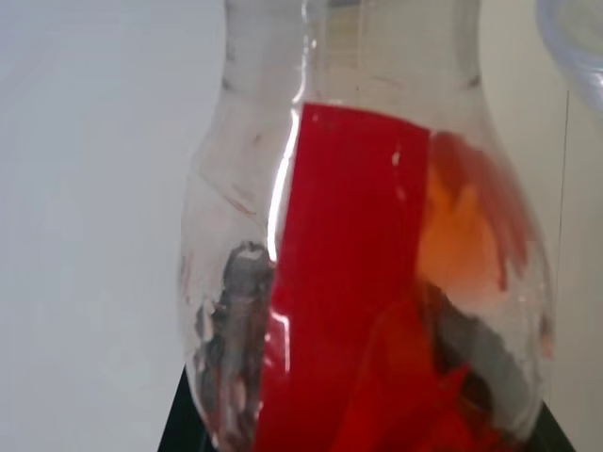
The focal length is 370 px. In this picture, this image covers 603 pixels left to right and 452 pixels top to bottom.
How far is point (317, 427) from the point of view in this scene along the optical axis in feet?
0.18

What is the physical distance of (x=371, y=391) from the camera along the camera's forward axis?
0.06 metres

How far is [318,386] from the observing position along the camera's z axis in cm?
5.9

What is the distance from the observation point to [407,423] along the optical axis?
0.177 ft

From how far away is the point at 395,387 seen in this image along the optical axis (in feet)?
0.19

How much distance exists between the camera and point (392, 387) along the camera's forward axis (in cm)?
5.7

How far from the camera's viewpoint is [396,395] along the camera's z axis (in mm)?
56
